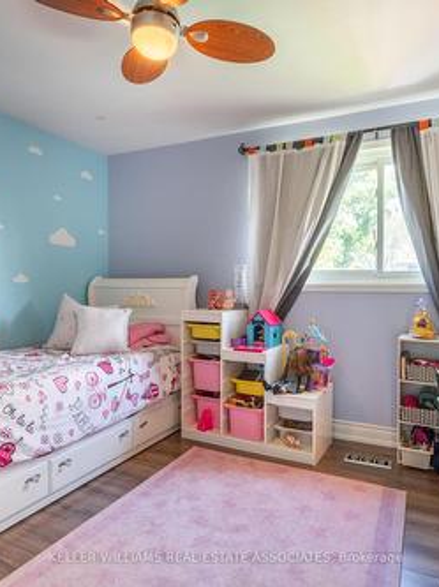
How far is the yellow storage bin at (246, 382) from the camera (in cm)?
287.7
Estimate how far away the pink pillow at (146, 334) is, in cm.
322.7
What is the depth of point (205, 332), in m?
2.977
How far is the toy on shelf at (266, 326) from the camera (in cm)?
288.5
